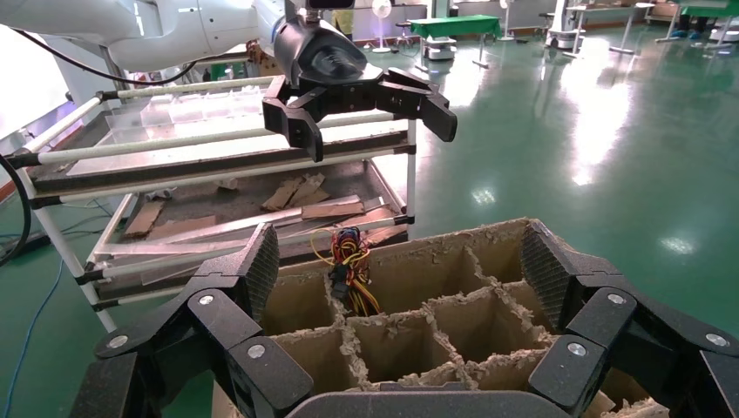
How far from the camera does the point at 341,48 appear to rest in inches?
14.76

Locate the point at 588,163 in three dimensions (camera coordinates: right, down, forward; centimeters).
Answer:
(164.1, -38.1, 286.7)

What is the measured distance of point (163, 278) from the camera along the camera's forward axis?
4.015ft

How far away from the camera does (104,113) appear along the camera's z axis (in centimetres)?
142.3

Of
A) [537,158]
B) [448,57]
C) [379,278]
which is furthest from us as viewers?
[448,57]

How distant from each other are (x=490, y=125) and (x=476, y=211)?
4.893ft

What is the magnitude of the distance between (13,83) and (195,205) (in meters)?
2.529

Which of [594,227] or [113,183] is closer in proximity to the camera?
[113,183]

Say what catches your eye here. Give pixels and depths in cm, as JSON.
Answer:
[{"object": "metal shelf rack", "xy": [200, 165], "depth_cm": 107.1}]

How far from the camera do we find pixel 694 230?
7.023ft

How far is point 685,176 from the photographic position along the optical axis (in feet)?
8.728

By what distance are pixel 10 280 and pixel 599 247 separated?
315.9cm

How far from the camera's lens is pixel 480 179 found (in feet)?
9.017

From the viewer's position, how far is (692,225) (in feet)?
7.129

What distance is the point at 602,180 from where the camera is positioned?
2.645 metres

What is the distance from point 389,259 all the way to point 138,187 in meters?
0.856

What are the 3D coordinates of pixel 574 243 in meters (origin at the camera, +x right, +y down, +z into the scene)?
(1.119, 0.166, 2.092)

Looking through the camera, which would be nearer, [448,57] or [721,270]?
[721,270]
